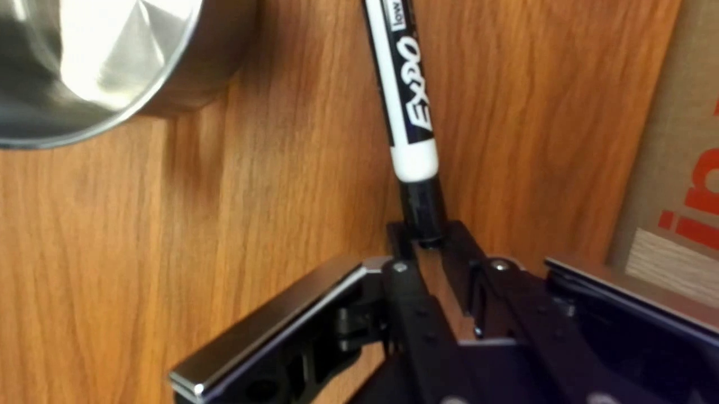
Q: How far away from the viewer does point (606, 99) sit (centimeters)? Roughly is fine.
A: 16
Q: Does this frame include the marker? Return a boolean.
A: True
